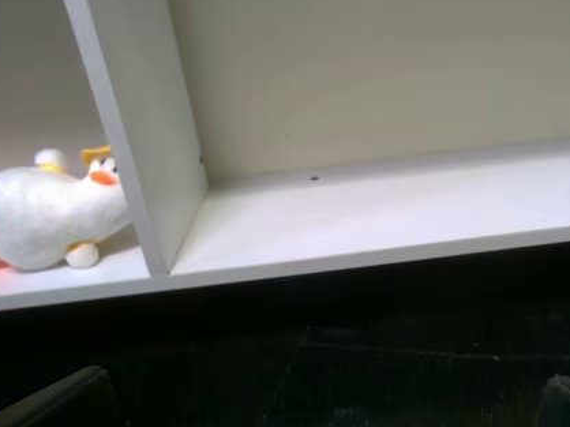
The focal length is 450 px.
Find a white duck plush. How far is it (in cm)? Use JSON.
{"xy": [44, 217], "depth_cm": 31.4}
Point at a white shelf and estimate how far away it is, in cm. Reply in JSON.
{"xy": [465, 197], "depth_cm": 37.7}
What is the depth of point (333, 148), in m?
0.479
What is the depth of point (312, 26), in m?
0.421
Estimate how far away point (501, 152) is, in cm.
47.1
